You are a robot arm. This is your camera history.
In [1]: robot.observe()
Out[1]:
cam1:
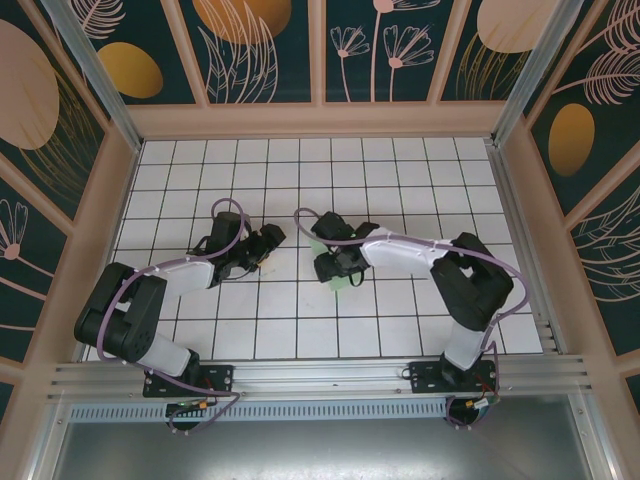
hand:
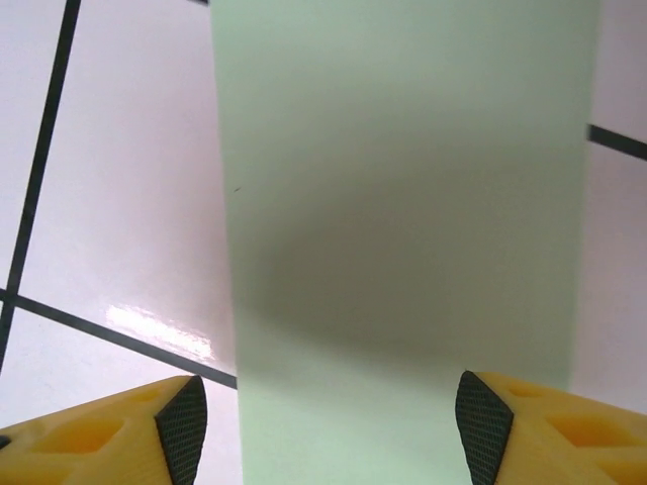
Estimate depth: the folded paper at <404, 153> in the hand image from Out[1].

10.6 cm

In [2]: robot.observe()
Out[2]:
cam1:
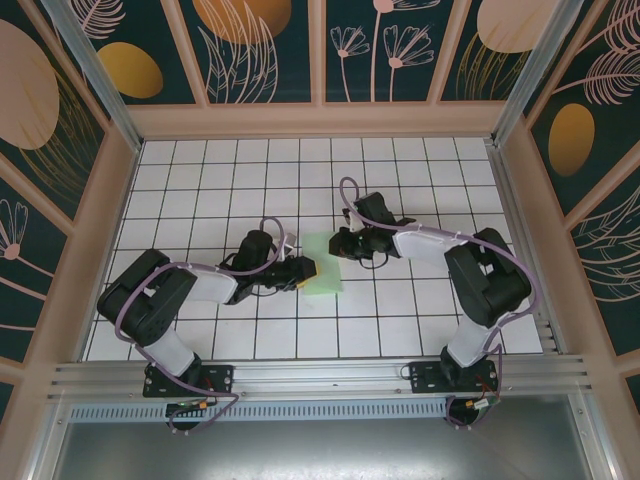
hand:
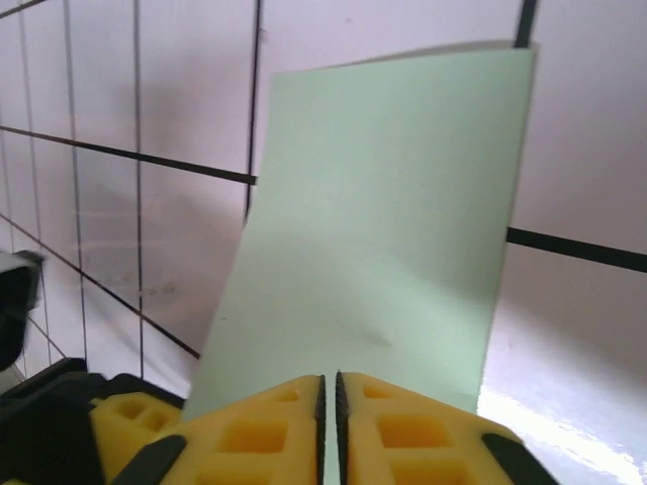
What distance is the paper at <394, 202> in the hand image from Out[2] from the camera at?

12.7 cm

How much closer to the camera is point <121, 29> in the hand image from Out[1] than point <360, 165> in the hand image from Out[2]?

2.7 cm

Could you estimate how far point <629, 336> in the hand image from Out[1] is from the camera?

10.9 cm

